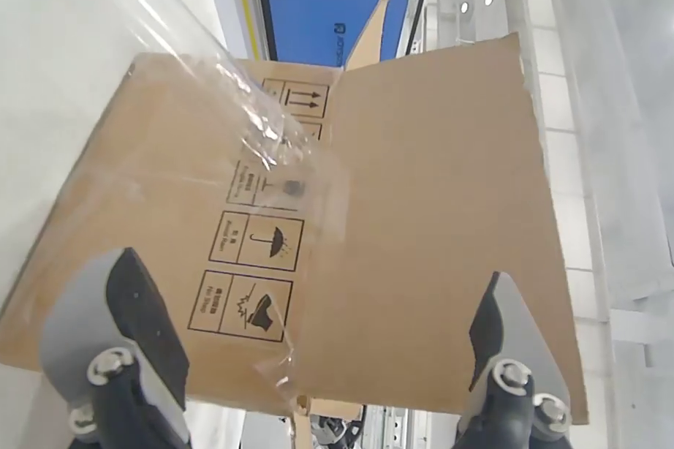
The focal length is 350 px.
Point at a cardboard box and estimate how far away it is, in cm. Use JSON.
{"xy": [438, 197], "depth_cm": 19.7}
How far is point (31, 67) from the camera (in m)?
0.181
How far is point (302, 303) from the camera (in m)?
0.189
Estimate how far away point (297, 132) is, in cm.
23.7
